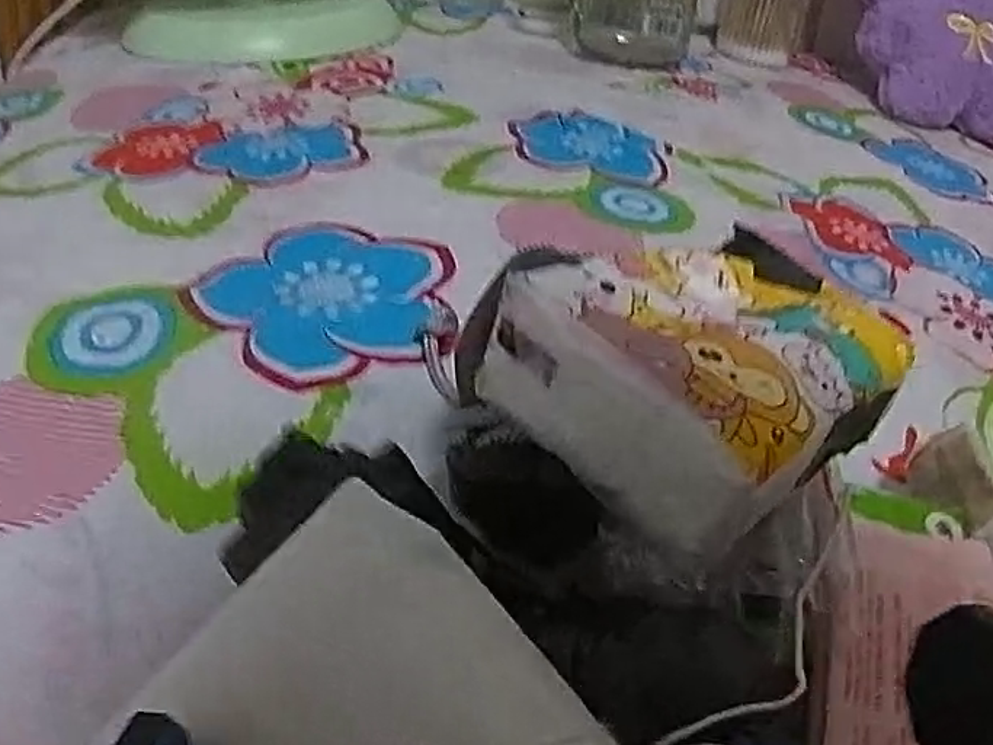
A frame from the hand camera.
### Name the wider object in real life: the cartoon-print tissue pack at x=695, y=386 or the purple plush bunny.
purple plush bunny

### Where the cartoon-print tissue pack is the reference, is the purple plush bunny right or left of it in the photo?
right

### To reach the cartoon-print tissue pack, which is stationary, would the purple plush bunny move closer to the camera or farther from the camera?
closer

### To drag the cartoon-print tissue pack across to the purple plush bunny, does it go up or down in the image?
up

